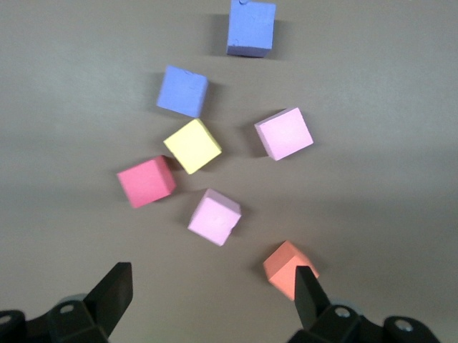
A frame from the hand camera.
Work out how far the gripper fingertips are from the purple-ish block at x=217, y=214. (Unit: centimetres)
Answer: 27.0 centimetres
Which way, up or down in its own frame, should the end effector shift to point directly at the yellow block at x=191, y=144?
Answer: Up
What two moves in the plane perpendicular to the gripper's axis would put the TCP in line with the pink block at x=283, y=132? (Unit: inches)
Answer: Right 3.4 inches, up 4.0 inches
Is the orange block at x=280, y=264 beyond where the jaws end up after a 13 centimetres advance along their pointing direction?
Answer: Yes
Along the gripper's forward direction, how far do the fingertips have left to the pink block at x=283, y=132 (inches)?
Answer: 10.0 inches
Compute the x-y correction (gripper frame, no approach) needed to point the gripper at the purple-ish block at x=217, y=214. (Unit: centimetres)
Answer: Left 1.2 centimetres, down 2.4 centimetres
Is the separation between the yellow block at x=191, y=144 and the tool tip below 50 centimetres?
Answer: Yes
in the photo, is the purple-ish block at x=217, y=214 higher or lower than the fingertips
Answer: Higher
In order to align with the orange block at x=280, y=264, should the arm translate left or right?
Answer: Right
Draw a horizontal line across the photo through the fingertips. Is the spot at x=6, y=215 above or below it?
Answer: Above
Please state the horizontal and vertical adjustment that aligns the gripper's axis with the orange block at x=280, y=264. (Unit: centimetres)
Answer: Right 9.3 centimetres, down 11.6 centimetres
